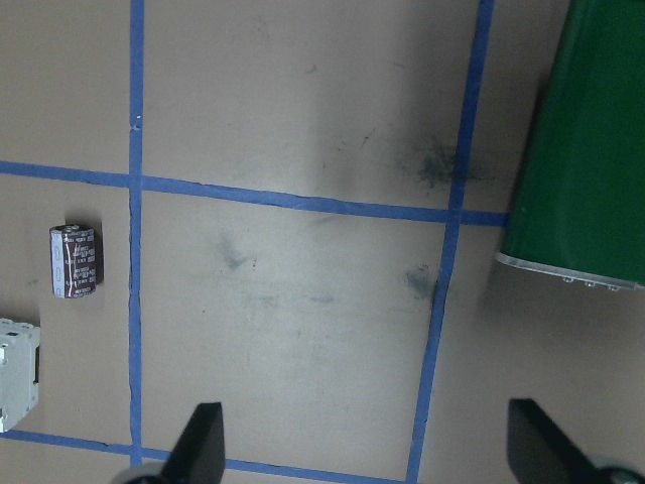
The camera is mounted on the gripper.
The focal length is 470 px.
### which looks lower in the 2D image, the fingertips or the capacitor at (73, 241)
The fingertips are lower in the 2D image.

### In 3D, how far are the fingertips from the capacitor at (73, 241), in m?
0.274 m in a straight line.

